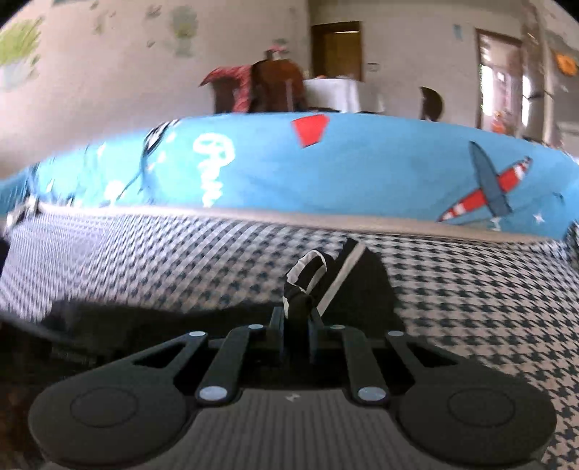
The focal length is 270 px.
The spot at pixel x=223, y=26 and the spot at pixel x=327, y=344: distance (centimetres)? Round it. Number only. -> 244
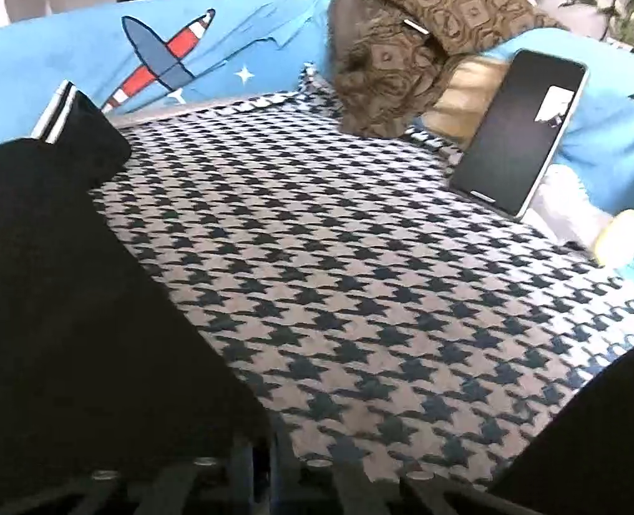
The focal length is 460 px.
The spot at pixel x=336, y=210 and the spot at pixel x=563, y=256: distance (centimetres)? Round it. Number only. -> 17
